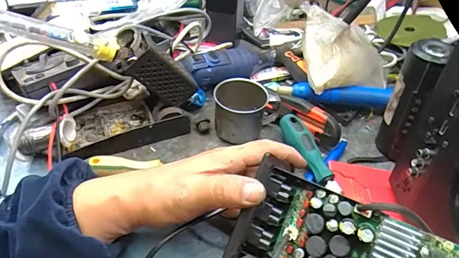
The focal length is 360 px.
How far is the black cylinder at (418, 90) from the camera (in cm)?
43.0
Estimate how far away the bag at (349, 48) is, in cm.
50.9
